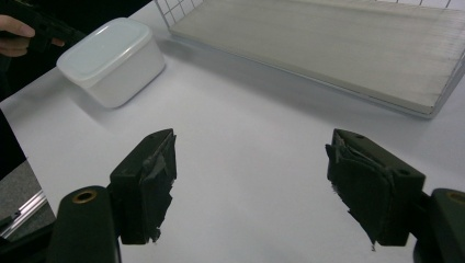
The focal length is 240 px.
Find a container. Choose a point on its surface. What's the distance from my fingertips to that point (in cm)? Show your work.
Where the fingertips would meet: at (250, 145), depth ≈ 11.2 cm
Container: at (112, 58), depth ≈ 30.2 cm
Forward = object depth - fingertip depth = 30.2 - 11.2 = 19.0 cm
Right of the fingertips ≈ -16.1 cm
Down from the fingertips ≈ -9.9 cm
Total distance = sqrt(forward^2 + right^2 + down^2) = sqrt(19.0^2 + (-16.1)^2 + (-9.9)^2) = 26.8 cm
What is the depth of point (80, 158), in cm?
29.8
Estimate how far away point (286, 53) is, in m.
0.296
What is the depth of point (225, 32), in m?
0.360
